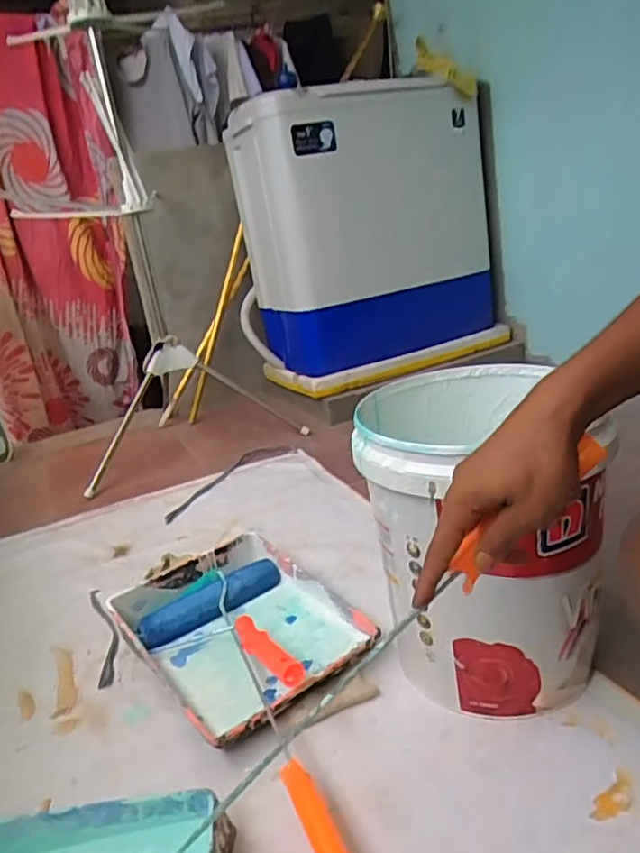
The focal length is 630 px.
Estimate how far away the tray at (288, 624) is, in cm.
95.0
